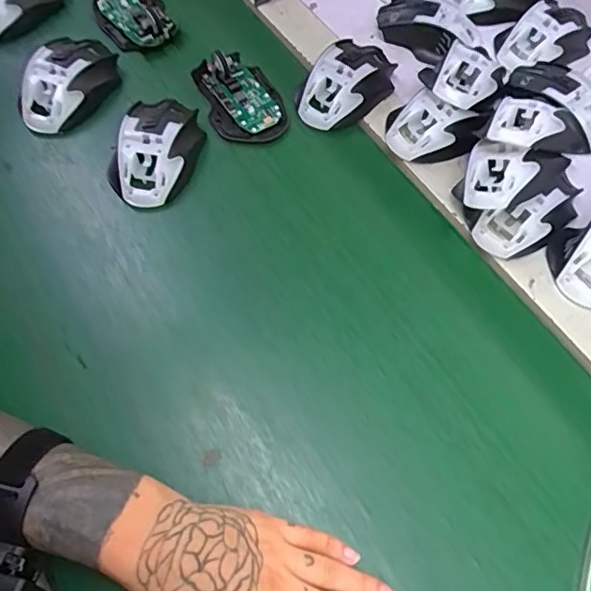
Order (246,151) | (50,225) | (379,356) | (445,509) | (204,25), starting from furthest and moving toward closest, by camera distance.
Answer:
(204,25) → (246,151) → (50,225) → (379,356) → (445,509)

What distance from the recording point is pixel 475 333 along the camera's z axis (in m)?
0.439

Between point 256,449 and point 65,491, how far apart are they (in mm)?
129

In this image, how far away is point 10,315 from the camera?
1.386 ft

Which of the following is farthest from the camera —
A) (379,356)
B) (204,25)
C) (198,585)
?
(204,25)

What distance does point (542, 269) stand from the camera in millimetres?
449

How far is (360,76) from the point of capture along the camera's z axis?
1.659ft

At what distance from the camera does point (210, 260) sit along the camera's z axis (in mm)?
449

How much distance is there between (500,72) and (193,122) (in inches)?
11.97

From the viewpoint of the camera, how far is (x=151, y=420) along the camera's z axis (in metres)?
0.385

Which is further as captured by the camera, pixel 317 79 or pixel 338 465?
pixel 317 79

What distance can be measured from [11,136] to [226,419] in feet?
1.130

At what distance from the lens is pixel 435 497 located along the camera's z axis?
37.0 cm

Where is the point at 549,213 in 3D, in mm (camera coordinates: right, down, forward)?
(211, -68, 437)

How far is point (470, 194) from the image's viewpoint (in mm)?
441

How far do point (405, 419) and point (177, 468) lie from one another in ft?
0.558

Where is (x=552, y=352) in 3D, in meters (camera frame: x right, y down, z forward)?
(0.208, 0.046, 0.426)

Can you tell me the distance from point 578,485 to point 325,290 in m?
0.232

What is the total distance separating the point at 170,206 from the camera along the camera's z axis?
47.1 centimetres

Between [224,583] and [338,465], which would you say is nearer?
[224,583]

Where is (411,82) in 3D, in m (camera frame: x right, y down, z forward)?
(0.123, -0.225, 0.556)

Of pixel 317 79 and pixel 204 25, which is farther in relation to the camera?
pixel 204 25

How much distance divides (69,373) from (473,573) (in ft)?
1.050
